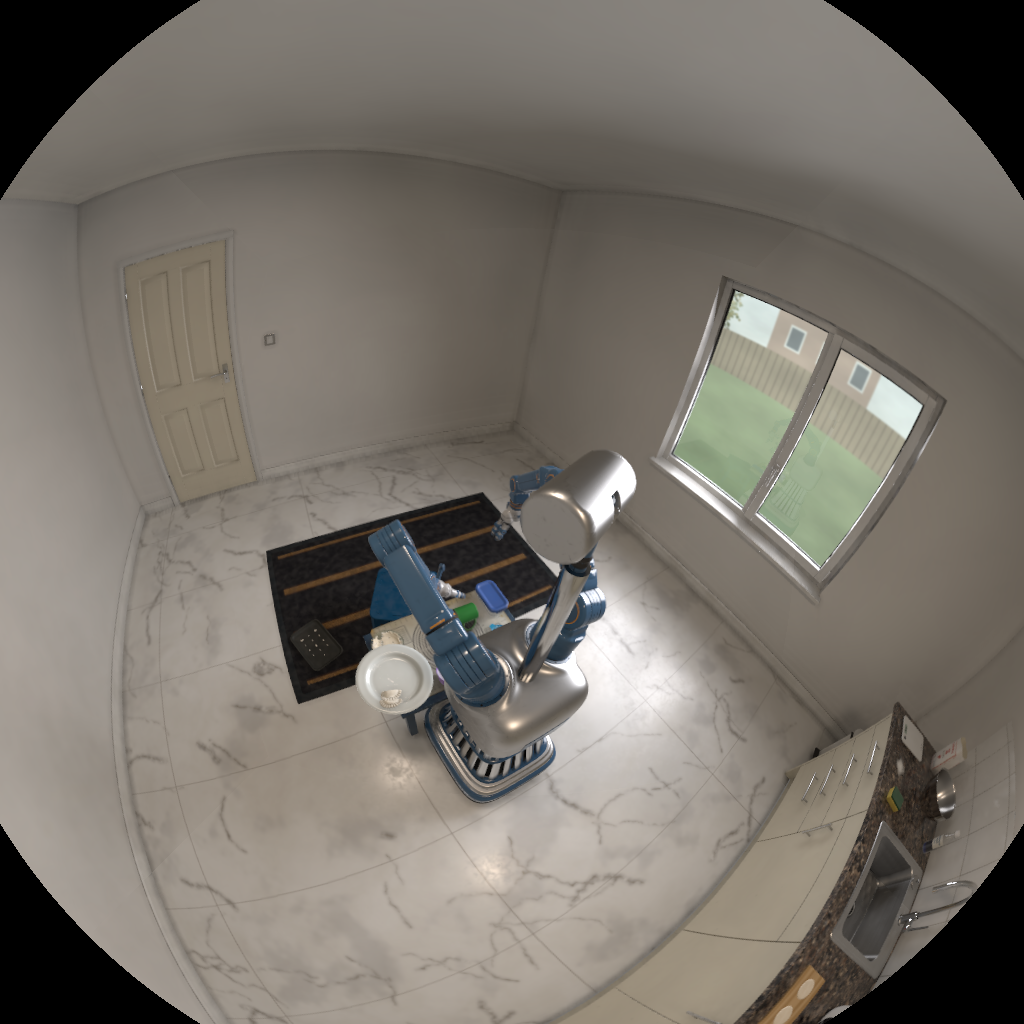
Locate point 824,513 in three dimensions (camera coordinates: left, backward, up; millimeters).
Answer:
(-3222, -2748, -15)

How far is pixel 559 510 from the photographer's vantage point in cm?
46.8

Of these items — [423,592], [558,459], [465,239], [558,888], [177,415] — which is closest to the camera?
[423,592]

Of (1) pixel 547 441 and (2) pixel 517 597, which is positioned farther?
(1) pixel 547 441

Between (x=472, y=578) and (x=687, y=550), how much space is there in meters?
1.594

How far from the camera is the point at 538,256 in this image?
8.955 ft

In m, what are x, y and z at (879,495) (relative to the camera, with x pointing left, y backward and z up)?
(-2.052, -1.268, 0.092)

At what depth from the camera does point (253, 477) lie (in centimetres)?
254.1

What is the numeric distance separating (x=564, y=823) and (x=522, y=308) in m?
3.805

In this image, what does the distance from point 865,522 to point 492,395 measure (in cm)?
333.7

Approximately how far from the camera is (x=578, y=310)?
2.728 m

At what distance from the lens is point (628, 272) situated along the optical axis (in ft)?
7.233

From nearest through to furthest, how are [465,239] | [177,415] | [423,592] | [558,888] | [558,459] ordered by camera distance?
[423,592] < [558,888] < [177,415] < [465,239] < [558,459]

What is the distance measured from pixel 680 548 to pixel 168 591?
3.714m

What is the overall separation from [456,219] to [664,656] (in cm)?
348.5

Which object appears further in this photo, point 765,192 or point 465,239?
point 465,239

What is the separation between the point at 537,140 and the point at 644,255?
3.818 feet

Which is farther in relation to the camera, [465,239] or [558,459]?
[558,459]

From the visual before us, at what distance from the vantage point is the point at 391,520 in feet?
8.314

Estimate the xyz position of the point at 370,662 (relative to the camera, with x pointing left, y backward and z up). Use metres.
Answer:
(0.535, -1.215, -0.569)

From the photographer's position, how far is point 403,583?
77.9 centimetres

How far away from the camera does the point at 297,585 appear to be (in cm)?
193.9

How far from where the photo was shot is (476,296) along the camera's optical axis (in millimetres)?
2718
